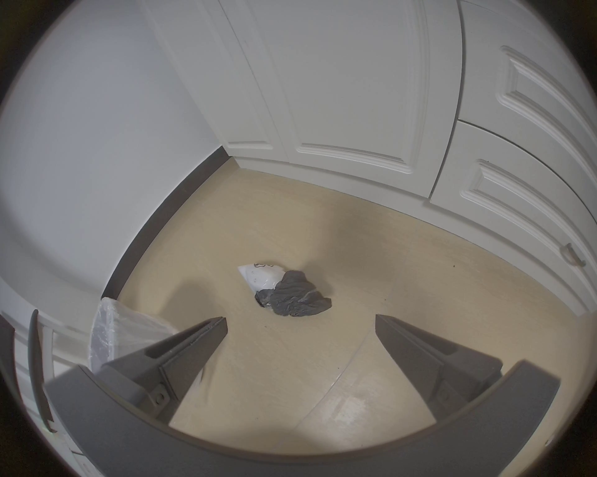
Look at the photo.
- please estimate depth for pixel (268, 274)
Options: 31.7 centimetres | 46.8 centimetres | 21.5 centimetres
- 31.7 centimetres
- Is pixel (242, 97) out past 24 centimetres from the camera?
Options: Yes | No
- Yes
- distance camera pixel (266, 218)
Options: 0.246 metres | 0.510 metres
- 0.510 metres
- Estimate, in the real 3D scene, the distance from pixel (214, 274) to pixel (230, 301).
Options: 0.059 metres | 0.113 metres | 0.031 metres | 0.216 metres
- 0.113 metres
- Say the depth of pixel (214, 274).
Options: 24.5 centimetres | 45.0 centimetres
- 45.0 centimetres
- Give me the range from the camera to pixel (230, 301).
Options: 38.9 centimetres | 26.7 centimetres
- 38.9 centimetres
